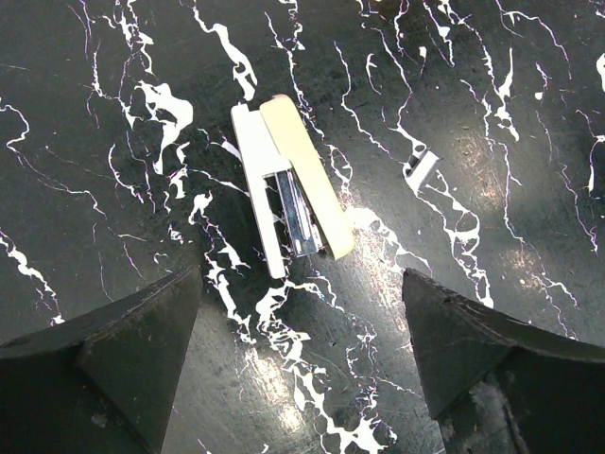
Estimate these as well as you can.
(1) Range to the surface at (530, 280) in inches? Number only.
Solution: 10.3
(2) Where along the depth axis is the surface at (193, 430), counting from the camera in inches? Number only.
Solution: 9.4
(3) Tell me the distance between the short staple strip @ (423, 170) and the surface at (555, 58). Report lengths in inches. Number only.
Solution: 5.1
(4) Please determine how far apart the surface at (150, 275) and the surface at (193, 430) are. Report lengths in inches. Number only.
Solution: 4.1
